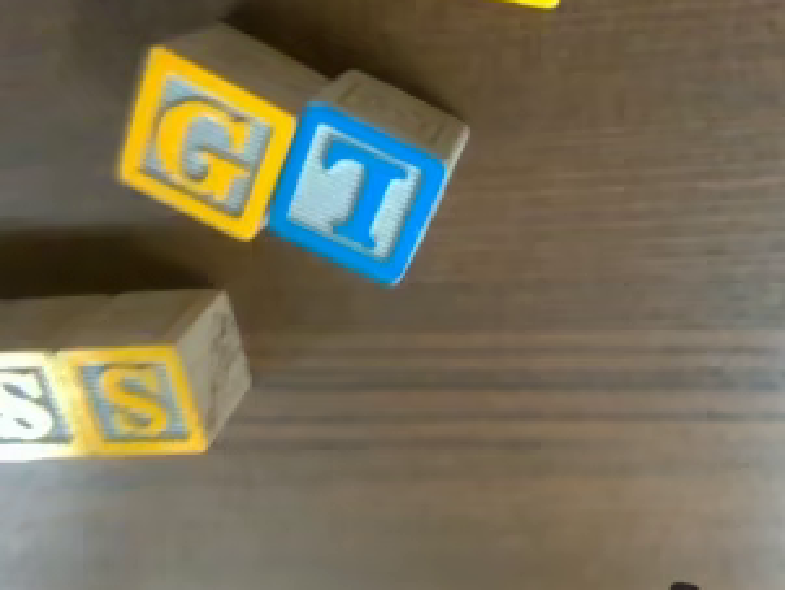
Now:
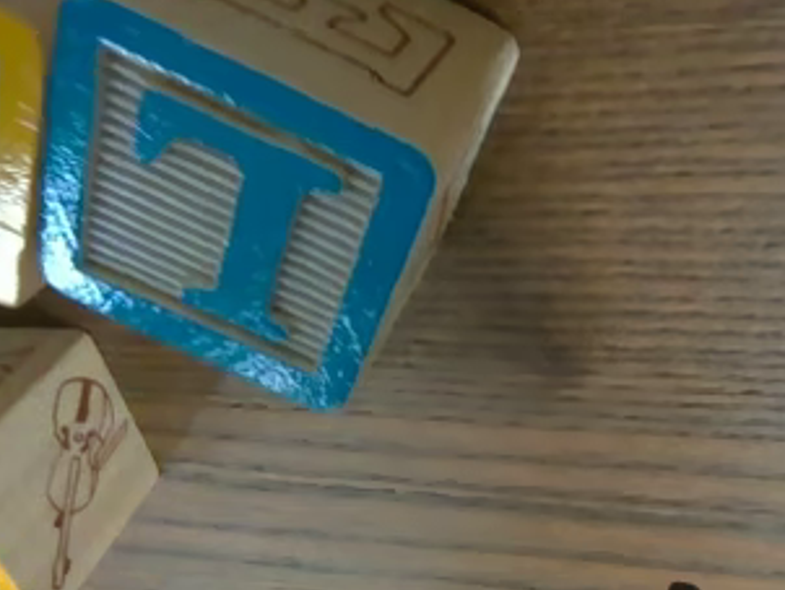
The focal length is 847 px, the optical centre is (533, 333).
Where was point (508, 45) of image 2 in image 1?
[465, 127]
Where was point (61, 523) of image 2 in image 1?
[213, 392]
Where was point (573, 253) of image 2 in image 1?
[495, 229]
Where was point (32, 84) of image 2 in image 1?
[285, 139]
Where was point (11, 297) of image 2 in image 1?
[249, 233]
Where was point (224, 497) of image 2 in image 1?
[291, 397]
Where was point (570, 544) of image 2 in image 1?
[498, 408]
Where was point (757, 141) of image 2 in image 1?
[577, 170]
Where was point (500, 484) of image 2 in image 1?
[458, 370]
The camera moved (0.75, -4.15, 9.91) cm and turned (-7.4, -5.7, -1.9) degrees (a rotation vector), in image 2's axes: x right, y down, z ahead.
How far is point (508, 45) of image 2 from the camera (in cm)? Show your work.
Match in image 1: (465, 127)
Lens distortion: small
Without the rotation = (465, 127) rotated by (7.4, 5.7, 1.9) degrees = (557, 7)
Shift in x = 557 − 508 = 49 px
Pixels from centre = 557 − 533 = 24 px
Depth = (focal length × move right − pixels from centre × move ahead) ÷ shift = (847 × 0.75 − 24 × 9.91) ÷ 49 = (635.25 − 237.84) ÷ 49 = 397.41 ÷ 49 = 8.1 cm
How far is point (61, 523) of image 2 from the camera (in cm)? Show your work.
Match in image 1: (213, 392)
Lens distortion: small
Without the rotation = (213, 392) rotated by (7.4, 5.7, 1.9) degrees = (306, 273)
Shift in y = 273 − 523 = -250 px
Pixels from centre = 273 − 333 = -60 px
Depth = (focal length × move down − pixels from centre × move ahead) ÷ shift = (847 × (-4.15) − (-60) × 9.91) ÷ (-250) = (-3515.05 − (-594.6)) ÷ (-250) = -2920.45 ÷ (-250) = 11.7 cm
